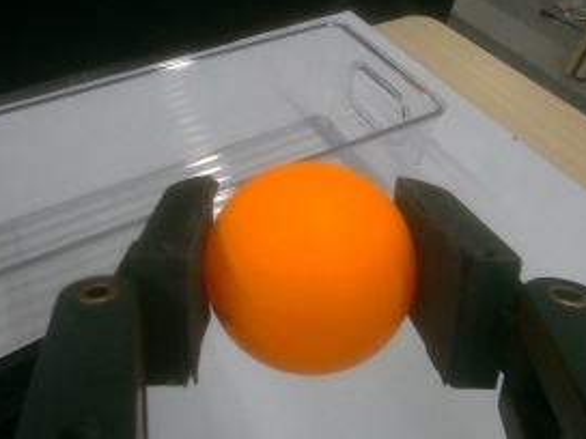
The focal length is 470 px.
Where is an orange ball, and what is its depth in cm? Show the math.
Pixel: (309, 261)
Opposite edges: (310, 162), (310, 373)
Apparent size = 373 − 162 = 211 px
Real size ≈ 3.6 cm
Depth = focal length × real size ÷ apparent size = 470 × 3.6 ÷ 211 = 8.0 cm
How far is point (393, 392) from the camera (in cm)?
20.6
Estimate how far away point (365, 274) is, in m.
0.075
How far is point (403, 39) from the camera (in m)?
0.442
